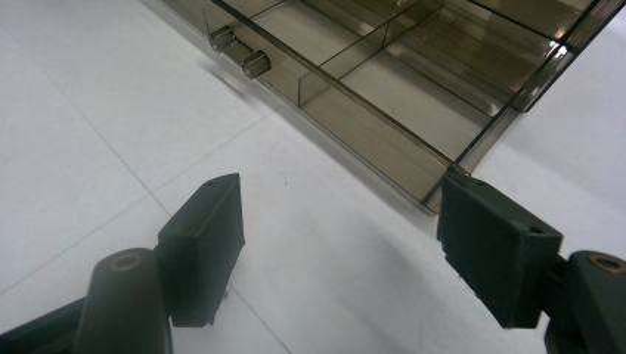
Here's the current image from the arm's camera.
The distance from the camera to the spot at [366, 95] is 0.165 m.
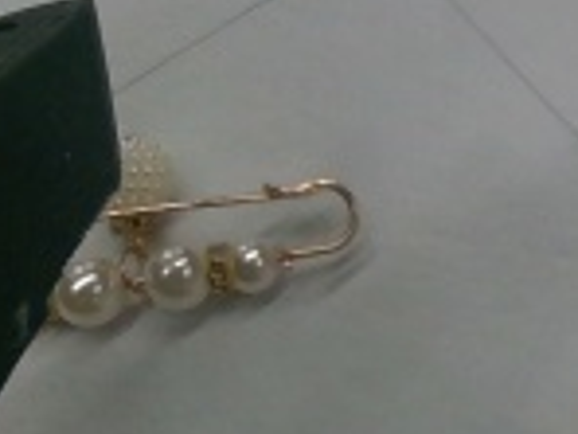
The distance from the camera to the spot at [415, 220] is 0.127 m.
